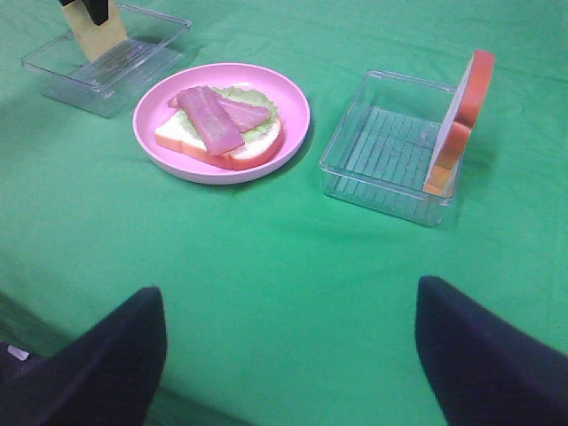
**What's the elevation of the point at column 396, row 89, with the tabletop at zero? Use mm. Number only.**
19

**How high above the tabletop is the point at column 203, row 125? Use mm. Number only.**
39

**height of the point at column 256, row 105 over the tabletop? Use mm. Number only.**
29

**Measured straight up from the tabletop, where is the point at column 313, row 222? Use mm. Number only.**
0

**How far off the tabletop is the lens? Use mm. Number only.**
357

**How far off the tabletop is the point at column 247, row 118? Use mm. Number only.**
34

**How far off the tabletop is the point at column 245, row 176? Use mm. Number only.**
18

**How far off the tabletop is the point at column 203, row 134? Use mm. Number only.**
36

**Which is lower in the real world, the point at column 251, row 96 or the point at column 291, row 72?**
point at column 291, row 72

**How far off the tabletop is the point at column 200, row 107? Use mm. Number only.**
40

